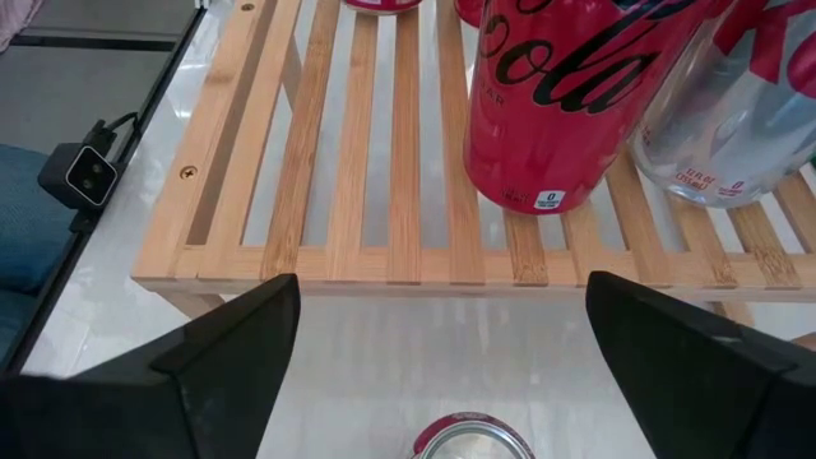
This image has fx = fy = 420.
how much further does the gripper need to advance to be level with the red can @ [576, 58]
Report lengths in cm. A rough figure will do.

3cm

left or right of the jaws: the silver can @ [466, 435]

right

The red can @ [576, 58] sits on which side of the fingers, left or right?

right

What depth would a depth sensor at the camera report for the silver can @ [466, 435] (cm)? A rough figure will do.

19cm

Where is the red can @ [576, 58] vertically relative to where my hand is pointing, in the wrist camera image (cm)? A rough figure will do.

6cm up

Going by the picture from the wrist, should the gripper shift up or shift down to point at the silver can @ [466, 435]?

down

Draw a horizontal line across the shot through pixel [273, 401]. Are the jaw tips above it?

yes

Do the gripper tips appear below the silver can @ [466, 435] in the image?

no

